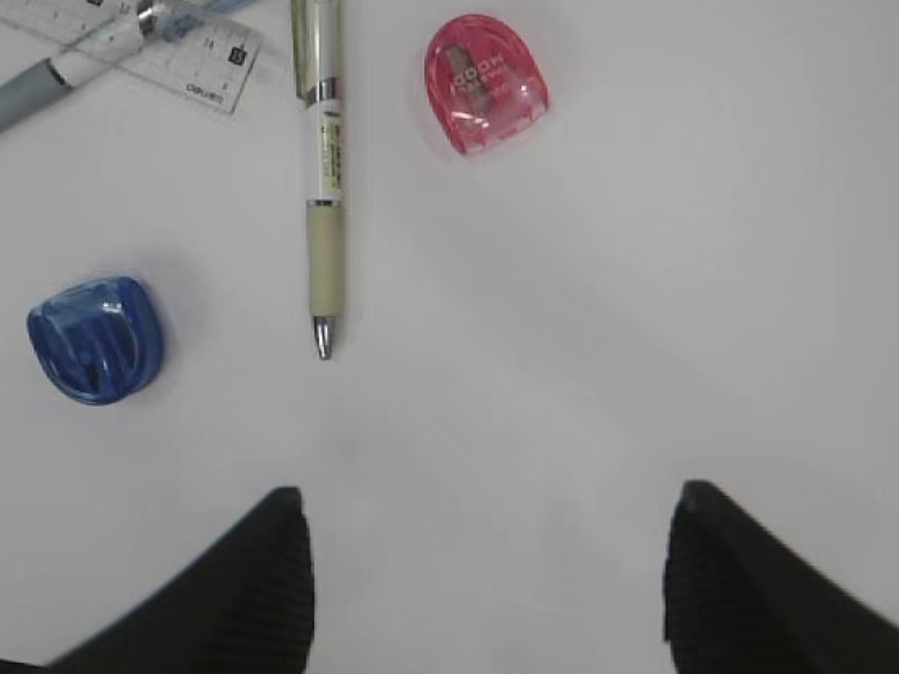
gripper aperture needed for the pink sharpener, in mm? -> 38
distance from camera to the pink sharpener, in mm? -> 265
